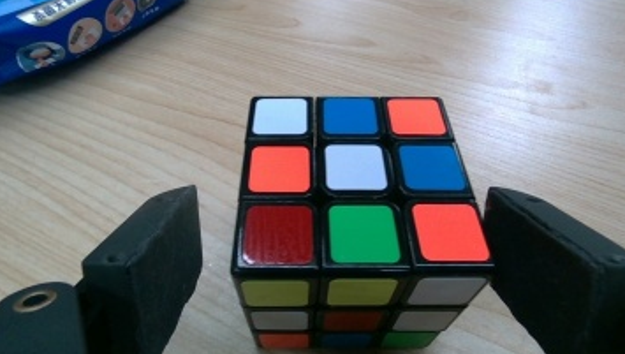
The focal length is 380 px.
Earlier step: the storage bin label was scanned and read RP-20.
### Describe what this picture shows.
A scrambled puzzle cube with coloured stickers stands on a light wood-grain surface between two dark gripper fingers, with part of a blue package in the top left corner.

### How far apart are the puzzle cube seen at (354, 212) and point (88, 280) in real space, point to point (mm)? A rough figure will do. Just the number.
48

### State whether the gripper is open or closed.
The gripper is open, with its two fingers spread apart.

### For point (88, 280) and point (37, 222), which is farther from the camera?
point (37, 222)

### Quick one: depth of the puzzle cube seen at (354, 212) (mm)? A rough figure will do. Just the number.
75

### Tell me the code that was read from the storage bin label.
The storage bin label read RP-20.

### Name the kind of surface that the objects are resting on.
A light wood-grain tabletop

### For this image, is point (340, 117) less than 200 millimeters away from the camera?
Yes

